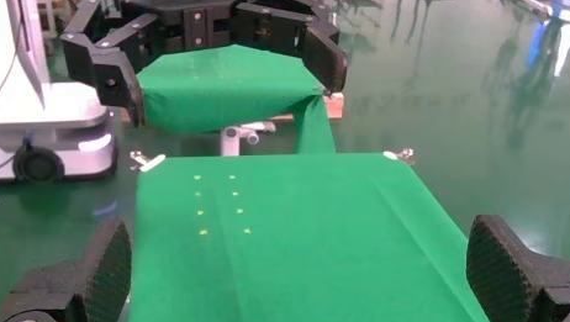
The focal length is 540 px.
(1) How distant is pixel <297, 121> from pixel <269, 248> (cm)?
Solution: 79.0 cm
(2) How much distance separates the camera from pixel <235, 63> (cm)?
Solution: 169.0 cm
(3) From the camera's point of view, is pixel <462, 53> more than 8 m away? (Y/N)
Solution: N
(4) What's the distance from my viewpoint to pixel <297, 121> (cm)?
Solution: 162.8 cm
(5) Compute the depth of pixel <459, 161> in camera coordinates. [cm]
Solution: 248.3 cm
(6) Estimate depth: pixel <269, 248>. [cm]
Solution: 88.5 cm
